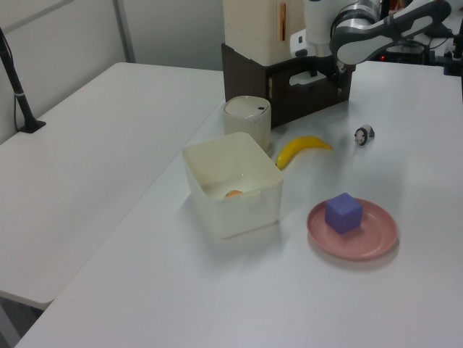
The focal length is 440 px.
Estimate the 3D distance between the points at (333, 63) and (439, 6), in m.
0.338
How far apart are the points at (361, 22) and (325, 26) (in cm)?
9.9
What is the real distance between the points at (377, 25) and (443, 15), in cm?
12.8
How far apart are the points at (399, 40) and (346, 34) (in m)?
0.113
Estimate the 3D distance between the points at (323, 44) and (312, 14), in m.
0.097
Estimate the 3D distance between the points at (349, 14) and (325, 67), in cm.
20.2
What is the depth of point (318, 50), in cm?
112.9
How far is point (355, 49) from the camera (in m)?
0.982
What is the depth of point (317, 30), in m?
1.071
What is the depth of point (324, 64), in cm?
117.9
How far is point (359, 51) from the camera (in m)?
0.983
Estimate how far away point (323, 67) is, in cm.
118.9
